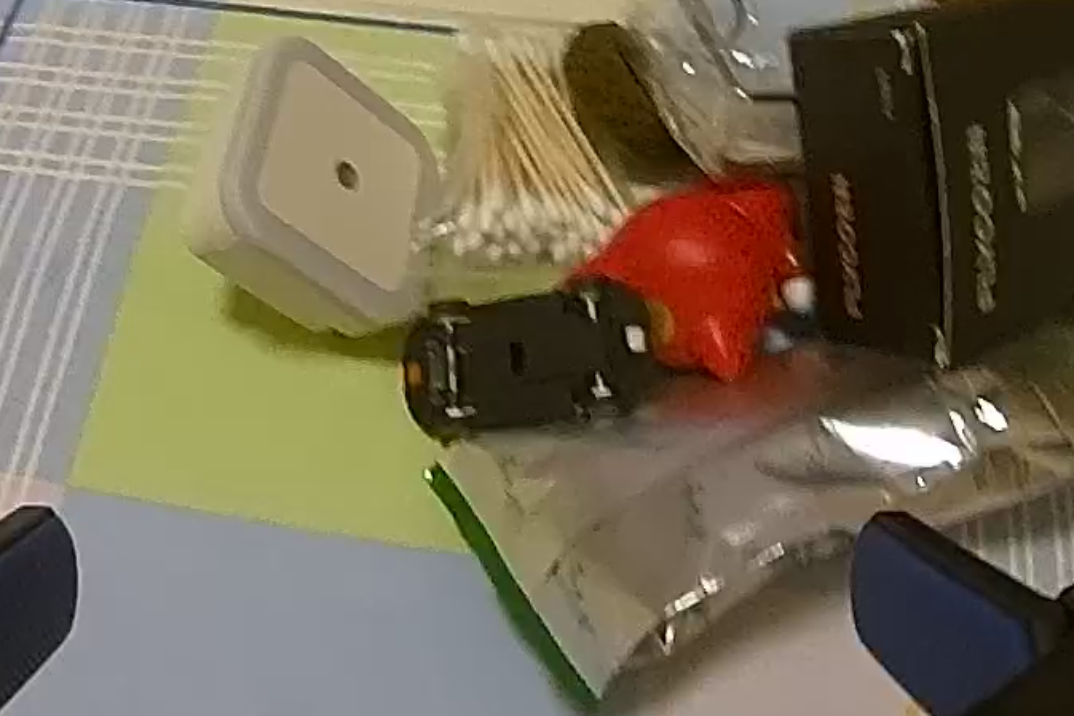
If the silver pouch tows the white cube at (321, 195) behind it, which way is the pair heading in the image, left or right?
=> right
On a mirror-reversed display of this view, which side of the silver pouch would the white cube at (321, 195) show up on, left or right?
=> right
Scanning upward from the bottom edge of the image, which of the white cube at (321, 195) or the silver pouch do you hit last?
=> the white cube
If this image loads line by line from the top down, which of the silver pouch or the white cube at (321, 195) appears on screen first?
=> the white cube
